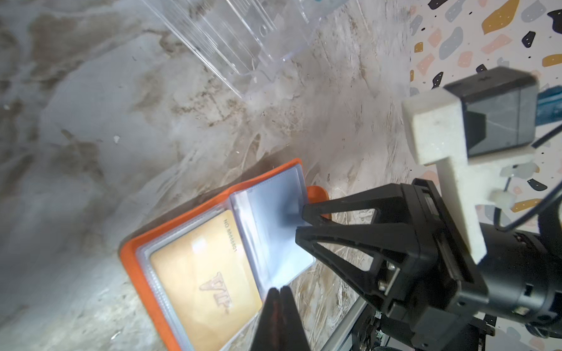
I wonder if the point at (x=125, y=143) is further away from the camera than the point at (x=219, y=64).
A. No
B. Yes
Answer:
A. No
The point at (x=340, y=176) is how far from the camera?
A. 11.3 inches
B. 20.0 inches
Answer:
A. 11.3 inches
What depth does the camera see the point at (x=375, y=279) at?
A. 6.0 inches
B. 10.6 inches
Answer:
A. 6.0 inches
